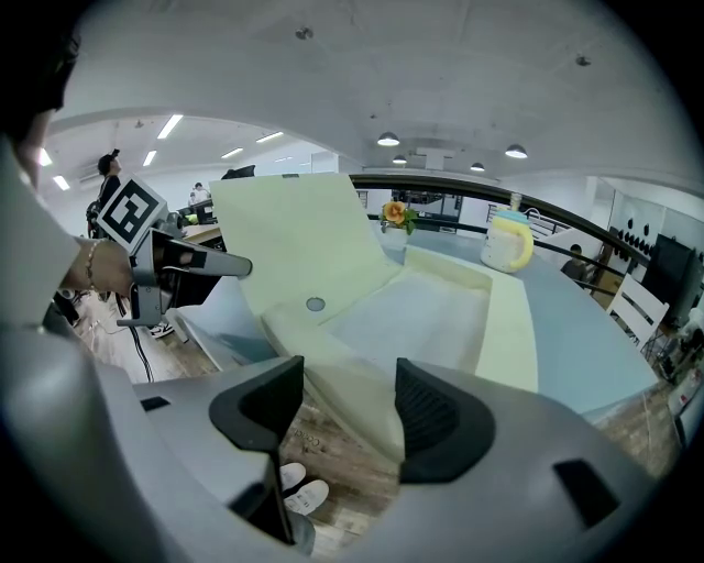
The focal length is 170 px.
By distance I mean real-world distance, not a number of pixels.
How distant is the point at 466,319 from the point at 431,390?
207 mm

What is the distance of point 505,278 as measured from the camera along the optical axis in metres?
0.221

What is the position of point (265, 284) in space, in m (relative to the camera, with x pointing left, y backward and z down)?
(0.130, -0.233, 0.010)

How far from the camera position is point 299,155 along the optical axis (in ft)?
15.300

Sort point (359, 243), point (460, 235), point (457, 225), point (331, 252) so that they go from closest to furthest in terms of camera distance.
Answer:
point (331, 252), point (359, 243), point (460, 235), point (457, 225)

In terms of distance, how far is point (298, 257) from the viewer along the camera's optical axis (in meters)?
0.277

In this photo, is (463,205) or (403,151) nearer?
(403,151)

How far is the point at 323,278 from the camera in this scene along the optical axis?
0.961 feet

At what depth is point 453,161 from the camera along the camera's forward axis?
465.4cm

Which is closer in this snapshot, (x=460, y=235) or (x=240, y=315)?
(x=240, y=315)

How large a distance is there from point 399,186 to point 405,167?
636.3cm

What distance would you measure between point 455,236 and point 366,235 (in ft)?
1.727

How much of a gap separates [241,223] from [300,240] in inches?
4.12

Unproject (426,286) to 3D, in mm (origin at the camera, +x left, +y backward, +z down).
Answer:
(-138, -293, 17)

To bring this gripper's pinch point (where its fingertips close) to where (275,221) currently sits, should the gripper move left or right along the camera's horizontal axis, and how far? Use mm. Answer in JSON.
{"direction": "left", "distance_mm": 127}

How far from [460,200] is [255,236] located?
7632mm

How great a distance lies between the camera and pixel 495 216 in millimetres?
362

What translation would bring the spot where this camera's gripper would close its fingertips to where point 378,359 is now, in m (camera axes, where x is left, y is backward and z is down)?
(-0.036, -0.061, 0.035)

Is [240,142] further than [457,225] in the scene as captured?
Yes

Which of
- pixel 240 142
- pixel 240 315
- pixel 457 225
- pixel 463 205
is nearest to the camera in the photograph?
pixel 240 315

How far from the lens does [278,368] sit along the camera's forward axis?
0.240 ft

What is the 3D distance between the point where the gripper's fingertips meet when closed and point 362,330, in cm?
10.2

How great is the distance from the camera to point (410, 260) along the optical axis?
0.358 metres

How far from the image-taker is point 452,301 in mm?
249

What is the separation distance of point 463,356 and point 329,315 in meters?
0.180

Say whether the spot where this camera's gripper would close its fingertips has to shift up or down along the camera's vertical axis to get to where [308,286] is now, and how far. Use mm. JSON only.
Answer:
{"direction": "up", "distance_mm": 38}

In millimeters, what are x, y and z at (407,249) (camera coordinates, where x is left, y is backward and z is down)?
(-124, -358, -63)
